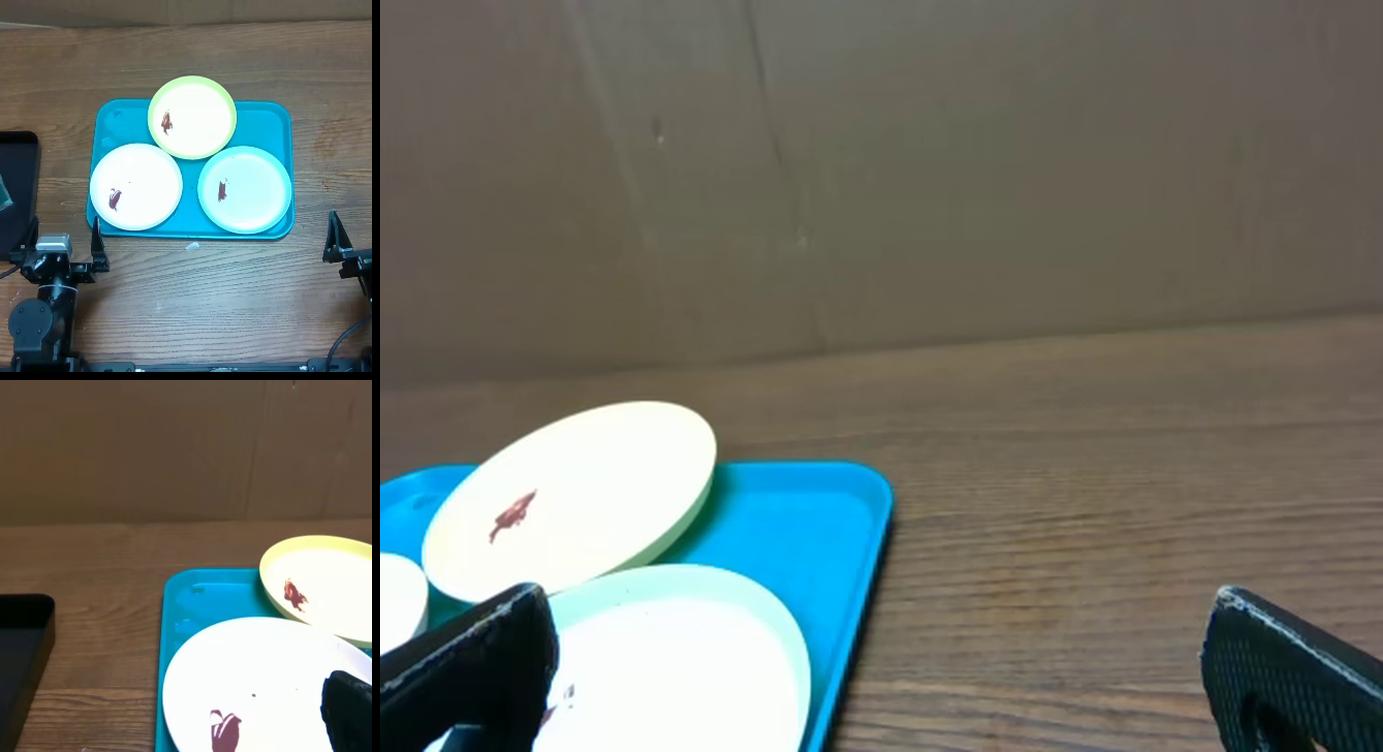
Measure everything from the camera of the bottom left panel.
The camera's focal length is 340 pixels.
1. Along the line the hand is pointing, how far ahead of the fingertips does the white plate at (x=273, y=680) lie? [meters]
0.151
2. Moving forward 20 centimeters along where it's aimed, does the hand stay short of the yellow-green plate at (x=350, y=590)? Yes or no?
yes
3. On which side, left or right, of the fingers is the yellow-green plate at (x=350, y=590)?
right
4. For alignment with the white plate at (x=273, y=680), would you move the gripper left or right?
right
